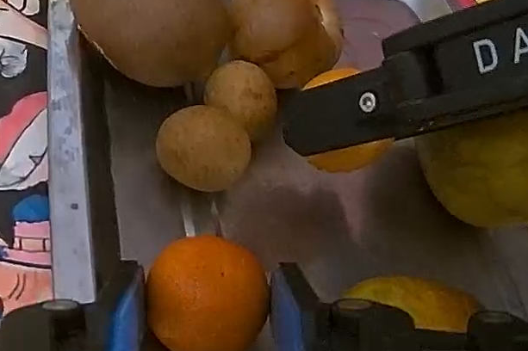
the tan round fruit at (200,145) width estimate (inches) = 1.2
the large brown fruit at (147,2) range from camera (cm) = 20.9
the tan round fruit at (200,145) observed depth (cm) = 19.7
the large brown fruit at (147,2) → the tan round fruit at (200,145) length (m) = 0.052
